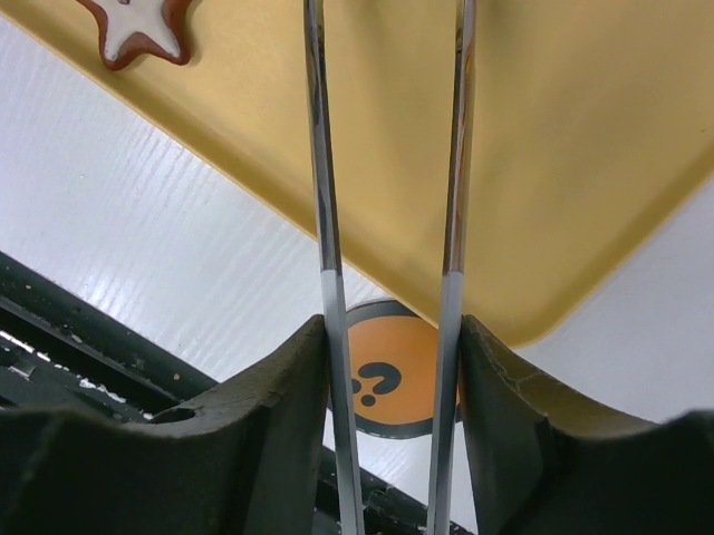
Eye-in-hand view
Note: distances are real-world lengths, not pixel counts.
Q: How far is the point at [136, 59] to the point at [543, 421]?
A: 20.4 cm
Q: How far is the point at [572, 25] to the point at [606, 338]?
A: 14.3 cm
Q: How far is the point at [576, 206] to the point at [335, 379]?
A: 13.7 cm
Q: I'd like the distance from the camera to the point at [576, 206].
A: 20.2 cm
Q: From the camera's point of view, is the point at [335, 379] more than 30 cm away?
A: no
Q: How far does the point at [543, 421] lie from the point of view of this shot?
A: 6.6 cm
